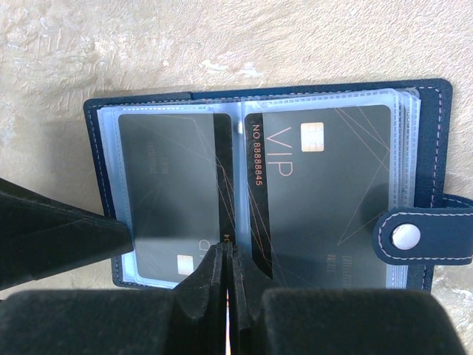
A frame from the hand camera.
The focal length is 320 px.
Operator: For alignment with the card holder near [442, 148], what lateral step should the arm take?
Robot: 3.1 inches right.
